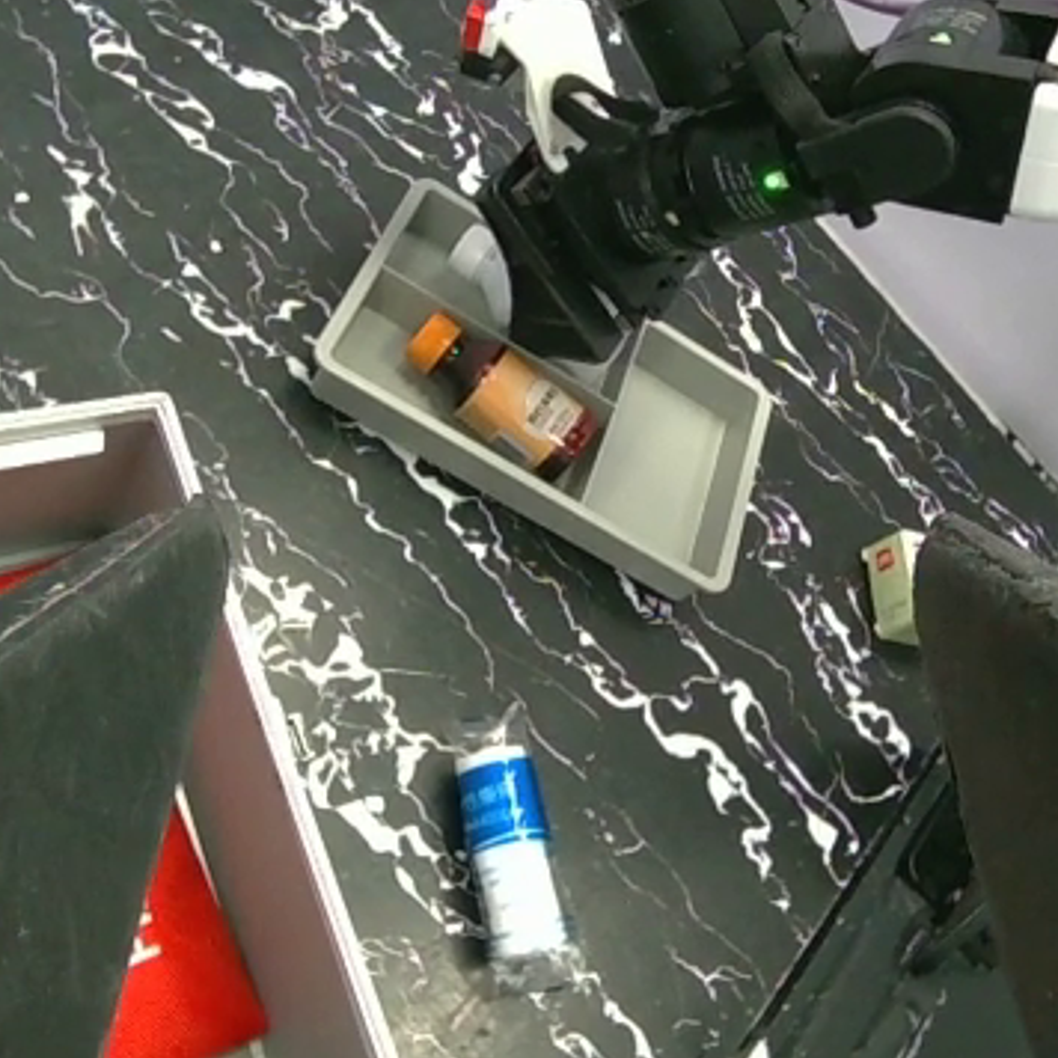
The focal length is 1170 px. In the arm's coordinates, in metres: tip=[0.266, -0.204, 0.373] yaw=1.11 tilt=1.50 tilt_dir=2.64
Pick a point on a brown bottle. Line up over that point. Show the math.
Brown bottle: at (521, 411)
Going straight down, the gripper lands at: (73, 954)
Offset right in the image ≈ 0.141 m
Offset up in the image ≈ 0.249 m
Image right, in the arm's axes = (cos(yaw), sin(yaw)) = (cos(1.11), sin(1.11)) = (0.445, 0.896)
Image up, in the arm's axes = (-sin(yaw), cos(yaw)) = (-0.896, 0.445)
Move = offset right × image right + offset up × image up = 0.141 × (0.445, 0.896) + 0.249 × (-0.896, 0.445) = (-0.160, 0.237) m
Target = tip + move = (0.266, -0.204) + (-0.160, 0.237) = (0.106, 0.033) m
Length of the move = √((-0.160)² + 0.237²) = 0.286 m
Lined up before the move (within 0.02 m)? 0.286 ≥ 0.02, so no
